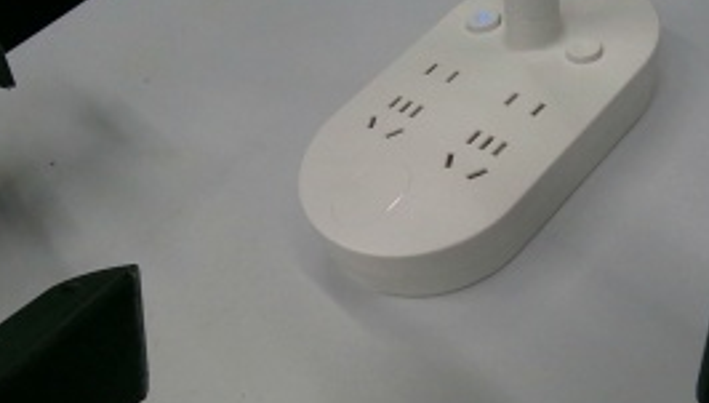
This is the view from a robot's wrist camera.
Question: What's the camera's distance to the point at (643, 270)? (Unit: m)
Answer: 0.207 m from the camera.

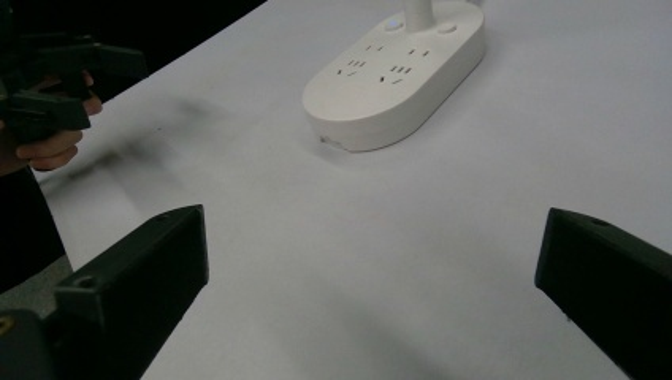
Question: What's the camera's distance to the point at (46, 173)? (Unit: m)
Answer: 0.400 m from the camera.

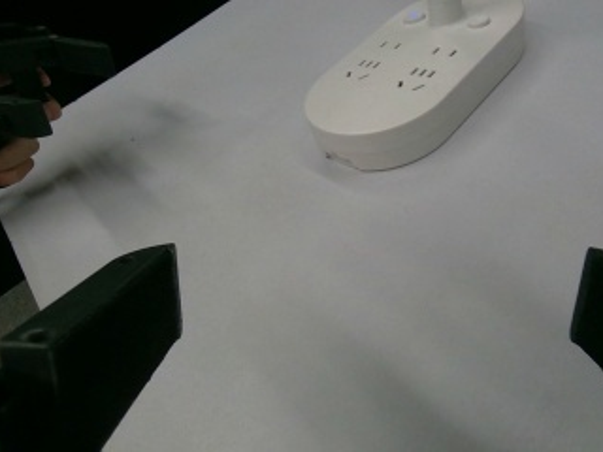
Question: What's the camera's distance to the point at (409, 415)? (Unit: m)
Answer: 0.160 m from the camera.

